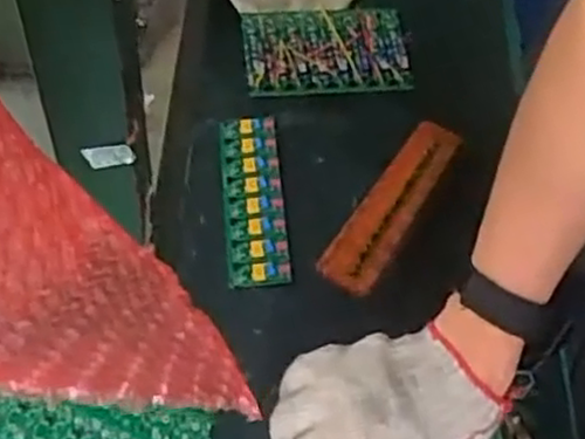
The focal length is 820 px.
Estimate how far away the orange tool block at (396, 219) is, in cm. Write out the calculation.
Endpoints: (447, 128), (337, 286)
Actual size ≈ 16.4 cm
Size in pixels = √((447 − 337)² + (286 − 128)²) = 193 px
Distance = focal length × actual size / size in pixels = 820 × 16.4 / 193 = 69.7 cm
